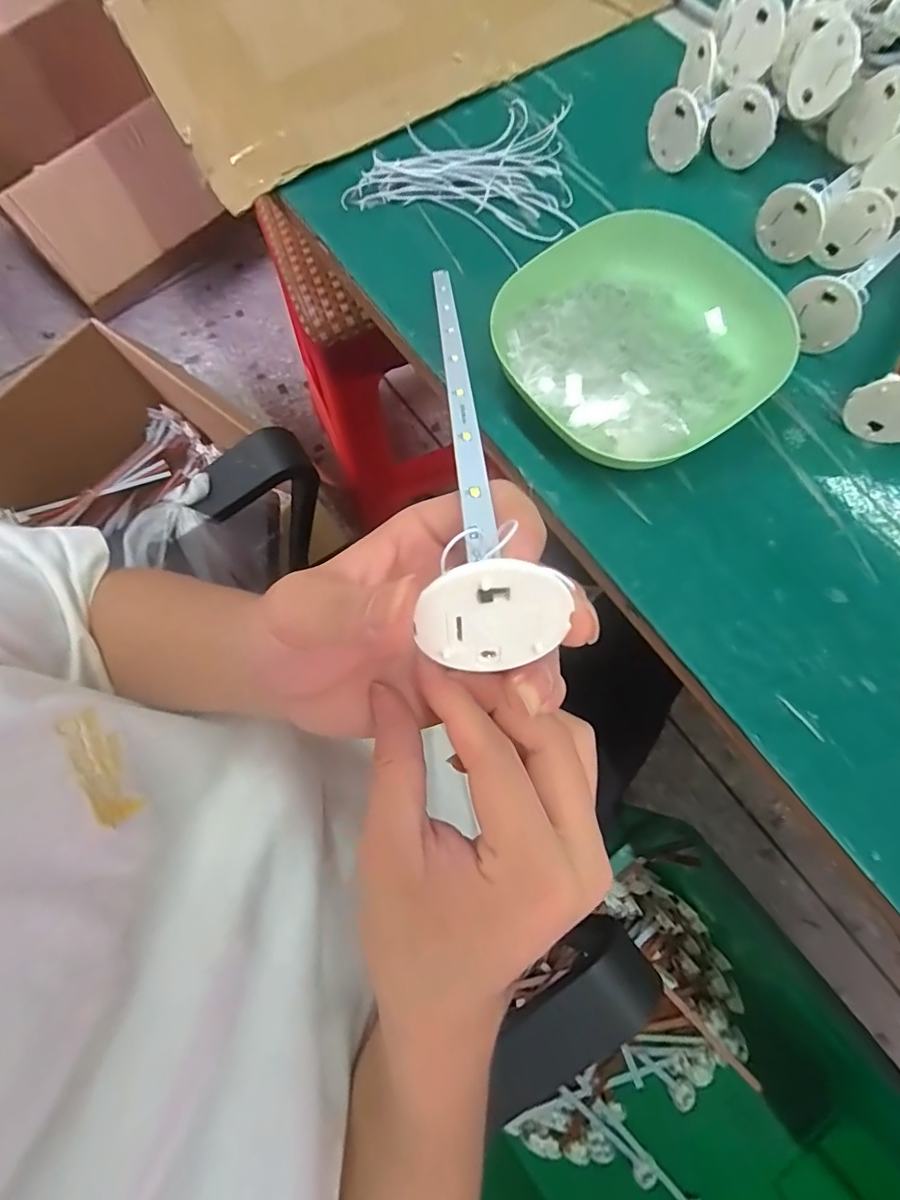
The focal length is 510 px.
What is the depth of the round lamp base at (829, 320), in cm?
27.9
